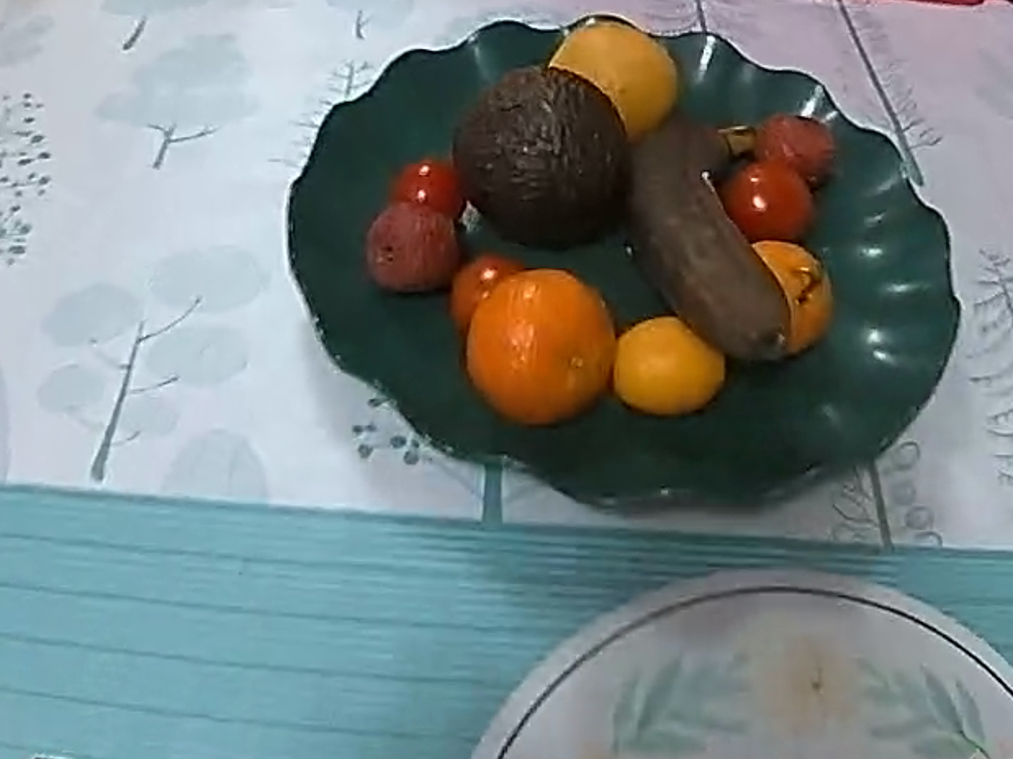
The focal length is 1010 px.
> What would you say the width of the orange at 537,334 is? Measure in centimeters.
Edge to edge, the orange at 537,334 spans 4 cm.
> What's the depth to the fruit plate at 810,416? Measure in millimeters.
The fruit plate at 810,416 has a depth from the camera of 324 mm.
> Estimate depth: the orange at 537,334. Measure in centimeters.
The orange at 537,334 lies at roughly 29 cm from the camera.
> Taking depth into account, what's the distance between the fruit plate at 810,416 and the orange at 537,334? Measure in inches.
Between the fruit plate at 810,416 and the orange at 537,334, the distance is 4 in.
